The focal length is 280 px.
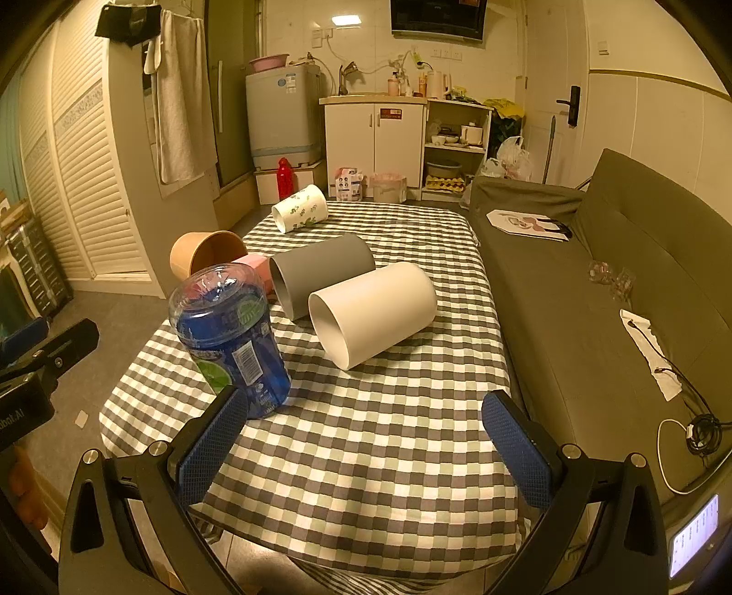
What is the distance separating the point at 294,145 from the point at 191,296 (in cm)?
197.6

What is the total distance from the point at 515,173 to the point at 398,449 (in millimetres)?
2099

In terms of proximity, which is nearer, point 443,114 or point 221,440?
point 221,440

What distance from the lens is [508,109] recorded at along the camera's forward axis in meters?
1.518

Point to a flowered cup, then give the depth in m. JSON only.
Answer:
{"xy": [299, 214], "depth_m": 0.441}

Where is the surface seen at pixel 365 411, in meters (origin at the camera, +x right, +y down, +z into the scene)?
(-0.001, 0.083, 0.215)

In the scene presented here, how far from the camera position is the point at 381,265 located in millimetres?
380

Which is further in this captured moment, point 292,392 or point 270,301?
point 270,301

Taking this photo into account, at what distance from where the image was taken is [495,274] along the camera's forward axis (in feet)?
2.644

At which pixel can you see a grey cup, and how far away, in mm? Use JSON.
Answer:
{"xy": [320, 272], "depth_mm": 268}

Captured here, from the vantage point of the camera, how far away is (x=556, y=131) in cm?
119.0

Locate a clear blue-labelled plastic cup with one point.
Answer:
[233, 339]

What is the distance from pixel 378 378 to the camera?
0.239m

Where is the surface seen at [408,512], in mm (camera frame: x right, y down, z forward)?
(28, 136, 150)

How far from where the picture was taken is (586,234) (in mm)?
875

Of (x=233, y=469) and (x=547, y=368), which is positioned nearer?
(x=233, y=469)

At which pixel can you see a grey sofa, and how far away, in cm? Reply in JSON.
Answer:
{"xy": [594, 297], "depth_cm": 64.1}

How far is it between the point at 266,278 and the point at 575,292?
0.807 m

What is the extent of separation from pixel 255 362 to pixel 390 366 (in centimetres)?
12.1

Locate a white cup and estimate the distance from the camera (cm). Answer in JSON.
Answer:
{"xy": [373, 314], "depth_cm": 21.9}

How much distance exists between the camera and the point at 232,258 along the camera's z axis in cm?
33.0

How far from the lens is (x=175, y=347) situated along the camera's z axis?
26.0 centimetres
